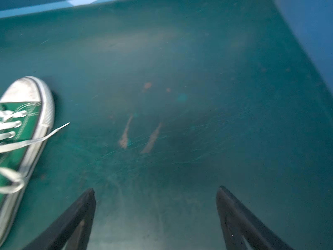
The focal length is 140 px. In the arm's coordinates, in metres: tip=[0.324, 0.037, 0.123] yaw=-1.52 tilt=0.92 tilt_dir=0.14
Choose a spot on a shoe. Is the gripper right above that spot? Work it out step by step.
Shoe: pixel (6, 139)
Where the gripper would land: (159, 190)
Error right in the image ≈ -0.229 m
Error up in the image ≈ 0.068 m
Image right, in the arm's axes = (cos(yaw), sin(yaw)) = (cos(-1.52), sin(-1.52)) = (0.051, -0.999)
Image up, in the arm's axes = (-sin(yaw), cos(yaw)) = (0.999, 0.051)
Move = error right · image right + error up · image up = -0.229 · (0.051, -0.999) + 0.068 · (0.999, 0.051) = (0.056, 0.232) m
Target = tip + move = (0.324, 0.037) + (0.056, 0.232) = (0.380, 0.269) m
Length of the move = √(0.056² + 0.232²) = 0.239 m
Lined up (within 0.02 m)? 0.239 ≥ 0.02, so no
